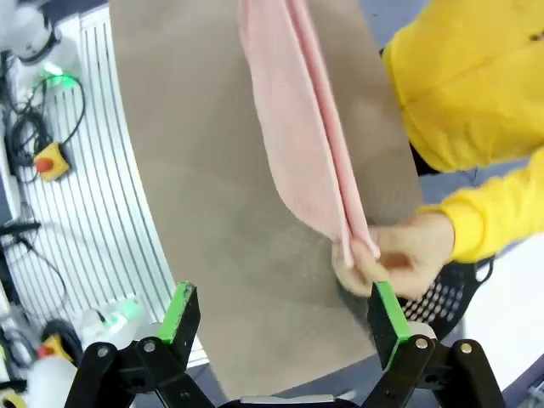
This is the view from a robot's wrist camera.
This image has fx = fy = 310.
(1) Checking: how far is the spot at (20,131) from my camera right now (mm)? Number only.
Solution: 651
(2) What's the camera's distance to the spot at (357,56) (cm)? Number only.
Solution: 64.1
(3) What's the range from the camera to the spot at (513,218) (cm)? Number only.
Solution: 34.9
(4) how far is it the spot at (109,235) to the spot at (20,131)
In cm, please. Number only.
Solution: 42.5
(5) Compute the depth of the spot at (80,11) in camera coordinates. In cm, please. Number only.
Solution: 129.2
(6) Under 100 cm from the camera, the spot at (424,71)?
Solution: Yes
